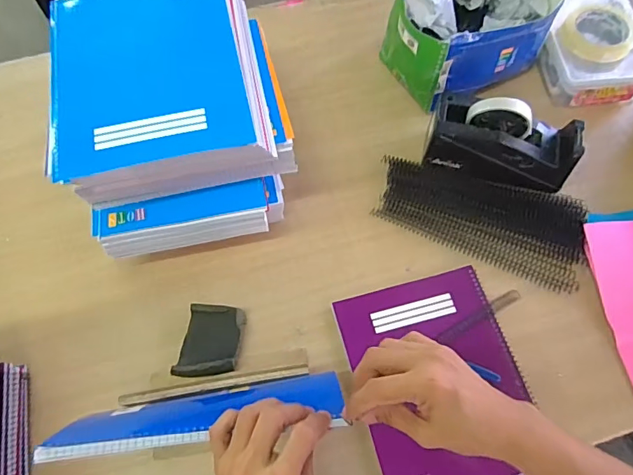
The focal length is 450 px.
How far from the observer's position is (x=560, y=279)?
2.054ft

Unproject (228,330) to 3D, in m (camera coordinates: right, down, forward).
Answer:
(-0.112, 0.118, 0.568)

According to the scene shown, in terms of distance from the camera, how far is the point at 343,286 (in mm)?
628

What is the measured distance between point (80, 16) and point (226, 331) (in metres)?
0.404

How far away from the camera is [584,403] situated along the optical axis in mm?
569

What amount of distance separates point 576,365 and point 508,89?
479 millimetres

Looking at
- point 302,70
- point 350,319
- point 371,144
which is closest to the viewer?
point 350,319

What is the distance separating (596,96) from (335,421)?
0.684 m

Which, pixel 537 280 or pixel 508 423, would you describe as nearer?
pixel 508 423

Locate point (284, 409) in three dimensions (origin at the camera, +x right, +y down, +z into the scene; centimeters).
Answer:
(-2.5, 13.1, 34.5)

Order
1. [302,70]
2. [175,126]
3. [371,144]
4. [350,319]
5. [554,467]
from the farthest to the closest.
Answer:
[302,70] > [371,144] > [350,319] > [175,126] > [554,467]

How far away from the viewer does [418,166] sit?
68.4 cm

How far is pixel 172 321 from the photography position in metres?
0.604

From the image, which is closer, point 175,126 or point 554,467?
point 554,467

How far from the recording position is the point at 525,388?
0.561m

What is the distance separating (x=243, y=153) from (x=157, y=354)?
0.289 m

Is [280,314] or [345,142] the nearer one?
[280,314]

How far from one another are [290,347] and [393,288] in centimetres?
16.1

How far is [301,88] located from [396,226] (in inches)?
12.07

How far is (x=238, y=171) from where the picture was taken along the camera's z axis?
1.747 feet

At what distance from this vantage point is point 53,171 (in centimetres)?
42.9

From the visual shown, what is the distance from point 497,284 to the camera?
62.3cm

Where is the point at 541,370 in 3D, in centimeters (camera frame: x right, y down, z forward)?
(28.9, 17.1, 59.0)
